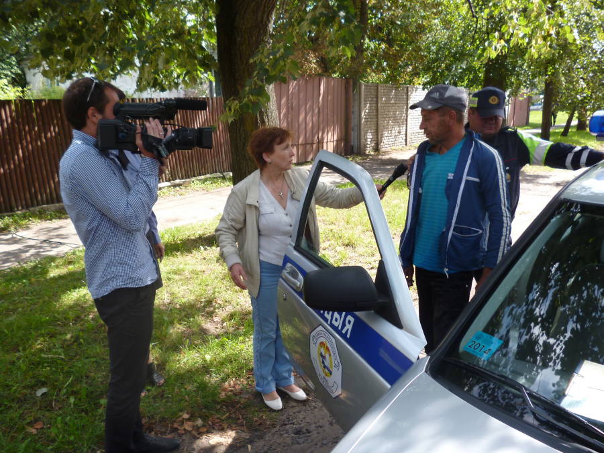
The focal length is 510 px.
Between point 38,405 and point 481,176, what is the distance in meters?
3.22

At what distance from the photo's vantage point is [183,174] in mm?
11000

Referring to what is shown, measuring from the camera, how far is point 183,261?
241 inches

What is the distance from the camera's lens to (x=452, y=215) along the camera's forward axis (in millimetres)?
2803

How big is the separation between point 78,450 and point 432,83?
1595cm

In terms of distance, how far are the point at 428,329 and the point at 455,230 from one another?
0.79 m

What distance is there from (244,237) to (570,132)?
3015cm

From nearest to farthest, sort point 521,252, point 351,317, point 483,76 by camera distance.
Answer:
point 521,252
point 351,317
point 483,76

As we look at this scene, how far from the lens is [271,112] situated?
603cm

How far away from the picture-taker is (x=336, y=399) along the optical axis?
7.04ft

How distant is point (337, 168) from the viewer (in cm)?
235

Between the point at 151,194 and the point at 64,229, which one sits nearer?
the point at 151,194

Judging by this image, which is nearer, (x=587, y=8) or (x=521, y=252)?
(x=521, y=252)

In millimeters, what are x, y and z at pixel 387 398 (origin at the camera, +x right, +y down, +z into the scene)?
(256, 516, 1514)

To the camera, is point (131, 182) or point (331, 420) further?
point (331, 420)

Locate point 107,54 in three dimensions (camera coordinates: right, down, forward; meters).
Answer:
(-2.04, -1.80, 5.31)

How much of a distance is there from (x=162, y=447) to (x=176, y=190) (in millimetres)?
7883

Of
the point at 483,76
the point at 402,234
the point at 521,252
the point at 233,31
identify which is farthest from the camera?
the point at 483,76

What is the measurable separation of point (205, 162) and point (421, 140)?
37.5 feet

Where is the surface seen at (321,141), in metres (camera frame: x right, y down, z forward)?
(0.56, -2.48, 14.76)

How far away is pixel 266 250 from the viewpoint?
3.08m

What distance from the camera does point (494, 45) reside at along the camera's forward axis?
726 centimetres

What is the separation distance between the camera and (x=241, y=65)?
5453mm
